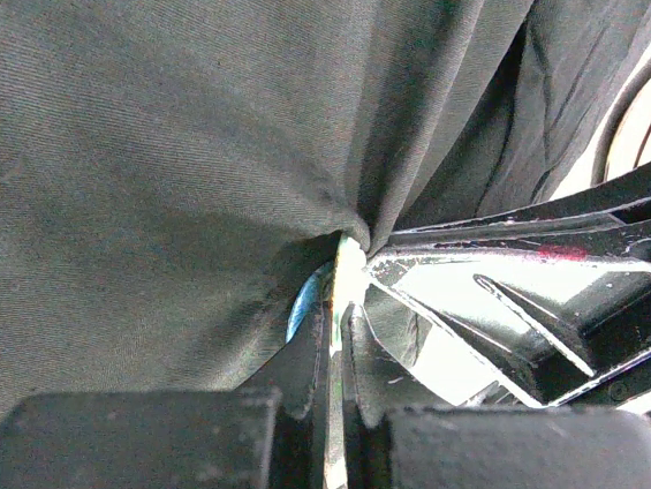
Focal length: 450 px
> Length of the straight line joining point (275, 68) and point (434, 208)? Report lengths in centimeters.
approx 8.4 cm
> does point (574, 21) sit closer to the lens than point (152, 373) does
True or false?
False
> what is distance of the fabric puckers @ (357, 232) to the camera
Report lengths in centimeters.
14.5 cm, roughly.
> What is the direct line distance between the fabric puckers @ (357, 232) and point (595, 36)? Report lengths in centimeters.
Somewhere around 11.8 cm.
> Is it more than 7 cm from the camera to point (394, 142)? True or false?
True
